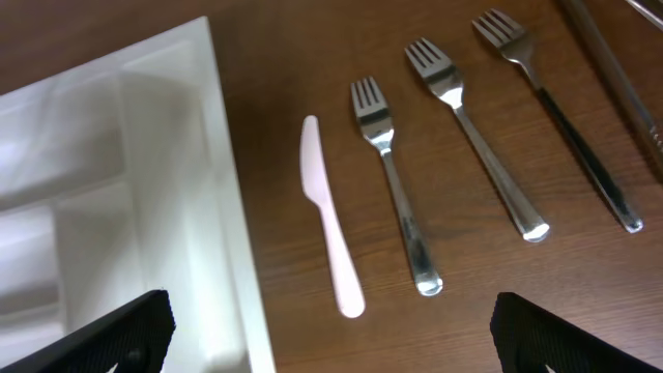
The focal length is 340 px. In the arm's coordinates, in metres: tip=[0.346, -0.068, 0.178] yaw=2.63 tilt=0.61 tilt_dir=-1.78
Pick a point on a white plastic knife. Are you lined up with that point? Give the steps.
White plastic knife: pixel (330, 211)
Where the gripper would land if it went straight down: (376, 262)
Gap right in the image ≈ -0.038 m
Gap up in the image ≈ 0.042 m
Image right, in the arm's axes = (cos(yaw), sin(yaw)) = (cos(2.63), sin(2.63)) = (-0.872, 0.490)
Image up, in the arm's axes = (-sin(yaw), cos(yaw)) = (-0.490, -0.872)
Move = gap right * image right + gap up * image up = -0.038 * (-0.872, 0.490) + 0.042 * (-0.490, -0.872) = (0.013, -0.055) m
New position = tip + move = (0.346, -0.068) + (0.013, -0.055) = (0.359, -0.123) m
Distance to move = sqrt(0.013^2 + (-0.055)^2) = 0.057 m
Lined up (within 0.02 m)? 0.057 >= 0.02, so no
